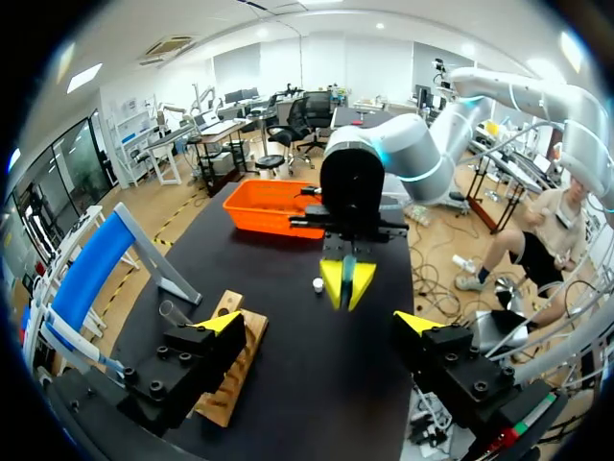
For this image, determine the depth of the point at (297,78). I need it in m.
3.821 meters
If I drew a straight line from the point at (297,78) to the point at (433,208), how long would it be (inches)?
175.7 inches
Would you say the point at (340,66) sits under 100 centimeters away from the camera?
no
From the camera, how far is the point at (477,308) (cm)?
109.2 centimeters
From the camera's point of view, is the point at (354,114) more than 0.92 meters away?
yes
